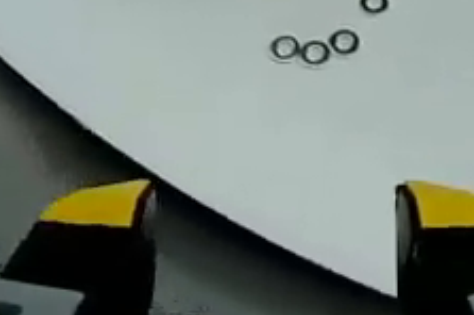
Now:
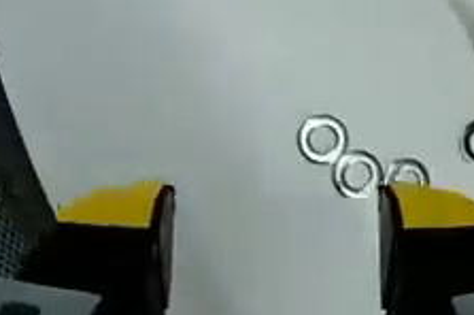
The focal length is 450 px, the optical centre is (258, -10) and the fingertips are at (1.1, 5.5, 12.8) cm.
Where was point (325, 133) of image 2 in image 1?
[284, 46]
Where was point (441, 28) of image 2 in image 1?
out of view
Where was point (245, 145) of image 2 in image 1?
[247, 76]
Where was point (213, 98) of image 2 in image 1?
[217, 66]
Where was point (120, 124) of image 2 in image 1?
[177, 109]
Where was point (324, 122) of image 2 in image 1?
[281, 41]
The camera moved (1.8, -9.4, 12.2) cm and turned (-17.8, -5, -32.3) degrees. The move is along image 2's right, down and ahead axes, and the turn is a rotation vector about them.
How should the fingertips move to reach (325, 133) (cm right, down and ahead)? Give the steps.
Match in image 1: (284, 46)
Lens distortion: small
Corrected for the turn = (284, 46) rotated by (17.8, 5, 32.3) degrees = (327, -71)
Parallax in y = -71 - 133 = -204 px
Pixels from centre = -71 - (-10) = -61 px
Depth = (focal length · move down - pixels from centre · move ahead) / parallax = (450 · (-9.4) - (-61) · 12.2) / (-204) = (-4230 - (-744.2)) / (-204) = -3485.8 / (-204) = 17.1 cm
Right of the camera ≈ 2.7 cm
Down from the camera ≈ 5.7 cm
Offset = (right, down, depth) - fingertips = (2.7, 5.7, 17.1) - (1.1, 5.5, 12.8) = (1.6, 0.2, 4.3) cm
Would the fingertips close on that exact spot? no
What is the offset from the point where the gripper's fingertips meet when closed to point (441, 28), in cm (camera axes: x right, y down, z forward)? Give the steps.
Match in image 1: out of view, so can't triangulate
Depth ≈ 18.3 cm
Right of the camera ≈ 7.9 cm
Down from the camera ≈ 1.6 cm
Offset = (right, down, depth) - fingertips = (7.9, 1.6, 18.3) - (1.1, 5.5, 12.8) = (6.8, -3.9, 5.5) cm
Would the fingertips close on that exact spot? no
